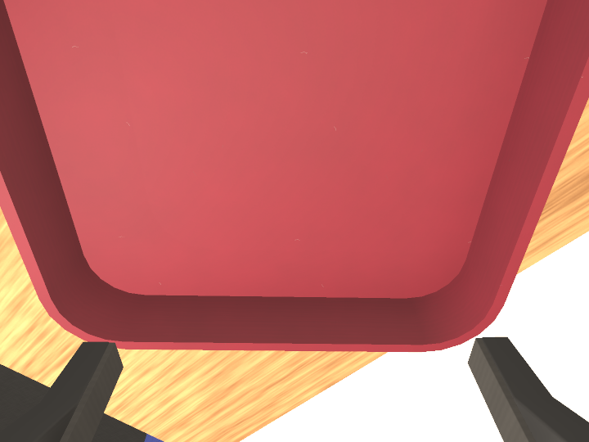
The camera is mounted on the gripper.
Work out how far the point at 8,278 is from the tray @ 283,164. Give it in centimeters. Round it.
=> About 21 cm.
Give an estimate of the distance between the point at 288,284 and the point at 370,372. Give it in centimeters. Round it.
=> About 12 cm.
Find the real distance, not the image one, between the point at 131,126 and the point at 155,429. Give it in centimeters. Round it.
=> About 30 cm.
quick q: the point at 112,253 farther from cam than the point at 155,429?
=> No.
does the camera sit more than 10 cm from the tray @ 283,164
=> Yes.
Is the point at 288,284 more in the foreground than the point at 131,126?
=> No.
